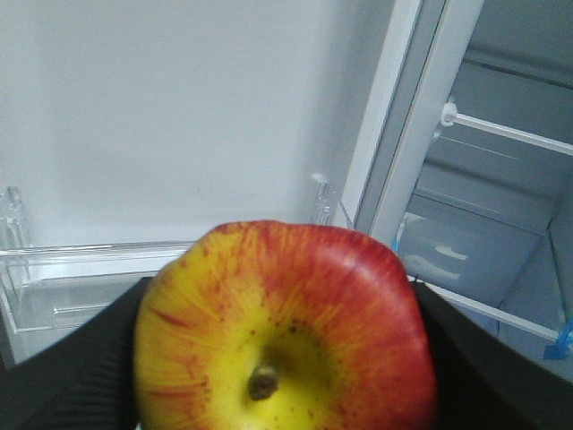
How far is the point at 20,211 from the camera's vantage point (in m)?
0.366

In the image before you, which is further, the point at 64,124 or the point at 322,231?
the point at 64,124

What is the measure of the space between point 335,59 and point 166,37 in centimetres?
13.7

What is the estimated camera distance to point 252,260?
9.0 centimetres

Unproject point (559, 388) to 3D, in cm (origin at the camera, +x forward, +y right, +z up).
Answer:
(7.0, 4.2, -2.9)

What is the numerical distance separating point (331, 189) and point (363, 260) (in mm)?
354

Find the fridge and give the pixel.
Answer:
[502,178]

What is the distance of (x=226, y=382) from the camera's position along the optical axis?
0.231 ft

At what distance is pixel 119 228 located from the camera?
0.416m

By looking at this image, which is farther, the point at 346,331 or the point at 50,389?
the point at 346,331

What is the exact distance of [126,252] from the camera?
42.5 cm

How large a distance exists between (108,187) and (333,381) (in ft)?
1.193

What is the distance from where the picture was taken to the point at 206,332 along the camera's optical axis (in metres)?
0.086

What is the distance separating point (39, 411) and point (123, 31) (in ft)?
1.039

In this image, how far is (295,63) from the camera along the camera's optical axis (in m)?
0.375

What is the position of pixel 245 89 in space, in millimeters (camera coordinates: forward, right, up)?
(377, -36, 95)

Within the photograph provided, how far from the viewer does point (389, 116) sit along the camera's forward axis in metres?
0.394

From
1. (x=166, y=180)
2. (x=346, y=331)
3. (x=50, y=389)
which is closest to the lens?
(x=50, y=389)

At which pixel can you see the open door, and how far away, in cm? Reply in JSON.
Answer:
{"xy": [179, 116], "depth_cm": 37.5}
